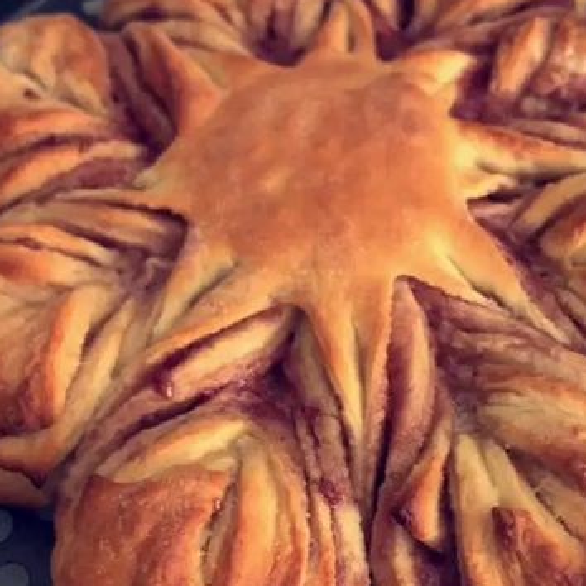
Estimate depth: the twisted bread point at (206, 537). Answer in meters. Maybe 0.504m.
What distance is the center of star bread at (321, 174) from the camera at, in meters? 0.545m, roughly.
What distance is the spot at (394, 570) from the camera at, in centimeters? Around 51.2cm.
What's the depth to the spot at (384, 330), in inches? 20.7in from the camera.
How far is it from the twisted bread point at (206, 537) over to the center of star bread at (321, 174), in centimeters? Roughly 10.8cm.
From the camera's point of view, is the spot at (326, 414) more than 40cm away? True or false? true
